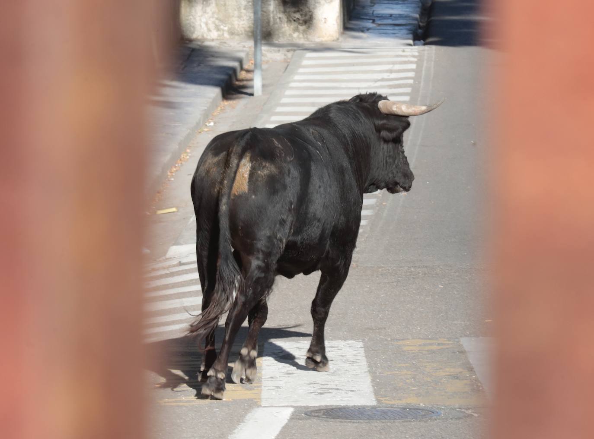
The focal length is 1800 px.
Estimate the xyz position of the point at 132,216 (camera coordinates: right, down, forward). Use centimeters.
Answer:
(-20, 0, 219)

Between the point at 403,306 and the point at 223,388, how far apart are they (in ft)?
14.2

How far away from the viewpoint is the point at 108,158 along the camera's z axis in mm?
2111

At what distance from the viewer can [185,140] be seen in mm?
26422

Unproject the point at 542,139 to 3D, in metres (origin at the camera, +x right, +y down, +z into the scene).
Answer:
(0.29, -0.09, 2.09)

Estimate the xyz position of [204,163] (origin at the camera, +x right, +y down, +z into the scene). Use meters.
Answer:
(-0.61, -0.37, 11.94)

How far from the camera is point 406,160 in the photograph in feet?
50.8

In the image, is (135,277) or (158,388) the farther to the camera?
(158,388)

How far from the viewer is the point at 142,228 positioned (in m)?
2.24

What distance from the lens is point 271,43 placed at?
3806 cm

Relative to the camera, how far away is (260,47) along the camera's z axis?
1208 inches

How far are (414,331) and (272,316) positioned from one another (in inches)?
62.2

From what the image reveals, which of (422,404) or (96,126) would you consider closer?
(96,126)

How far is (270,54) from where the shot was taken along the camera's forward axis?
120 ft

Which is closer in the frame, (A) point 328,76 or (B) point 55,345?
(B) point 55,345

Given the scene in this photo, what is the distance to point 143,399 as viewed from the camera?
91.0 inches

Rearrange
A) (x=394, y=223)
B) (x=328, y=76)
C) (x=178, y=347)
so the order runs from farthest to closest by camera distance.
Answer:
(x=328, y=76) > (x=394, y=223) > (x=178, y=347)

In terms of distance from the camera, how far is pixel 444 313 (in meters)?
15.4

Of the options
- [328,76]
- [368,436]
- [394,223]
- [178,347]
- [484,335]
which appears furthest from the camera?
[328,76]

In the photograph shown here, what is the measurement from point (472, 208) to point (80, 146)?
63.6 ft

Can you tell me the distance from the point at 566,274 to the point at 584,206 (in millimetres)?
89

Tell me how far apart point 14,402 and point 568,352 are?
0.65 metres

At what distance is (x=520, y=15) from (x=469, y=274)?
15.5 m
